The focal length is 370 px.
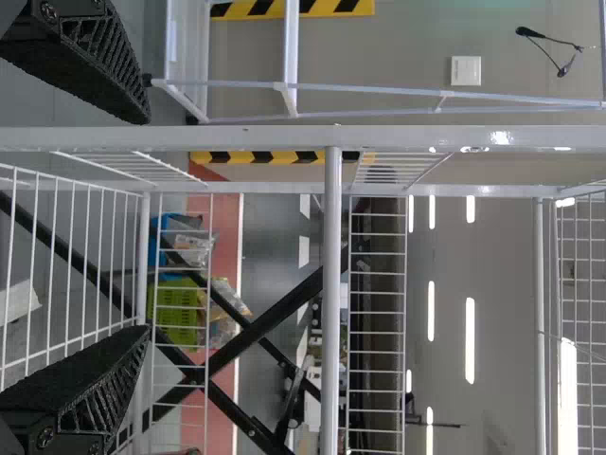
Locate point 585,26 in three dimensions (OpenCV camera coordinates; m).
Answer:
(1.125, -0.786, 1.465)

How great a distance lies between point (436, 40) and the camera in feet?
5.03

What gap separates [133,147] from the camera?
273 mm

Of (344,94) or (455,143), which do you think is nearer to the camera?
(455,143)

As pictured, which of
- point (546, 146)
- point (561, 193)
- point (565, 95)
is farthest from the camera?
point (565, 95)

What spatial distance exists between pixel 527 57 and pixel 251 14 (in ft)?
3.84

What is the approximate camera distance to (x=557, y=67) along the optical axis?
1.46 meters

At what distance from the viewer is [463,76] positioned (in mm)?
1504

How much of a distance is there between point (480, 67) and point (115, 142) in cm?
160.7

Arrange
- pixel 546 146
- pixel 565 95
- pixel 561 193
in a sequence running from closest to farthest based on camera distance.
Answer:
pixel 546 146
pixel 561 193
pixel 565 95

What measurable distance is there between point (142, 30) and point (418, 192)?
168.7 cm

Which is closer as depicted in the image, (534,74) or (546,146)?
(546,146)

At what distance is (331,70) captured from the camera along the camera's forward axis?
1.57 m

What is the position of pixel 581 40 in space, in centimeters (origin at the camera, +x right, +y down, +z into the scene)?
(111.0, -72.9, 146.3)

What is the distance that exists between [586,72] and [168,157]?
5.785 ft

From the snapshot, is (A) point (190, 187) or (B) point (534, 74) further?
(B) point (534, 74)

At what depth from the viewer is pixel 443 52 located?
1.52 meters

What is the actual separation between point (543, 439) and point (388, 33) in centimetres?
152.8

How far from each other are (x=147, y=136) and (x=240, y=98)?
1439mm

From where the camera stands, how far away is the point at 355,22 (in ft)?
5.19

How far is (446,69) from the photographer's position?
151.6 centimetres

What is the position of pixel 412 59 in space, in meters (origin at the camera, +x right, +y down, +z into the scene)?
(0.457, -0.684, 1.537)

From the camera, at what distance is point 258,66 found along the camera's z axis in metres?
1.61
